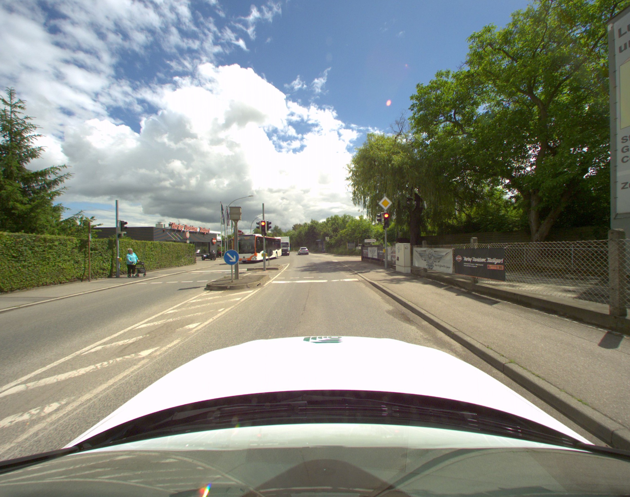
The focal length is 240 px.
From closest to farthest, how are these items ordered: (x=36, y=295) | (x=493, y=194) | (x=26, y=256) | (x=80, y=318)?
(x=80, y=318) < (x=36, y=295) < (x=26, y=256) < (x=493, y=194)

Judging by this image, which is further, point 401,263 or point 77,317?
point 401,263

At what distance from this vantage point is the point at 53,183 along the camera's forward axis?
12.4 meters

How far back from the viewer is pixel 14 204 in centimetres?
1085

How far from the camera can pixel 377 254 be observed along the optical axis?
16.6 metres

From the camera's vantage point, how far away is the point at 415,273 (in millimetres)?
10217

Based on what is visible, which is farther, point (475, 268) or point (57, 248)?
point (57, 248)

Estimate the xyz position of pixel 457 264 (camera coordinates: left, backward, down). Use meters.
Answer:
(-4.29, -7.34, 0.55)

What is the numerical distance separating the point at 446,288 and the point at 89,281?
15.7 m

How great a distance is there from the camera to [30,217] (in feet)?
38.0

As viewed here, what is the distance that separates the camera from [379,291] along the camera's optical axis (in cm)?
764

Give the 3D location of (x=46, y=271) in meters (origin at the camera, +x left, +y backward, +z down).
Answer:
(11.05, -9.54, 0.96)

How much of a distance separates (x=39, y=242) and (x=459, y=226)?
90.3ft

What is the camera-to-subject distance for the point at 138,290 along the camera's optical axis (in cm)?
938

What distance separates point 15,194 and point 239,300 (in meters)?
13.2

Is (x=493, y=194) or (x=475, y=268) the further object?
(x=493, y=194)

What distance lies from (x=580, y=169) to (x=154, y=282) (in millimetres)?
20361

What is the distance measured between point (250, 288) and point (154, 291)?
3.55m

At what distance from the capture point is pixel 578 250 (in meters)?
13.4

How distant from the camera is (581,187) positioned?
12678 millimetres

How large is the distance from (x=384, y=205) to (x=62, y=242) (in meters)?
15.4

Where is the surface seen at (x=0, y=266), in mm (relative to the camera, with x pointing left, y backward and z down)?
(10928, -8076, 654)

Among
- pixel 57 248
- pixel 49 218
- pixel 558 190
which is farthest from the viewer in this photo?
pixel 558 190
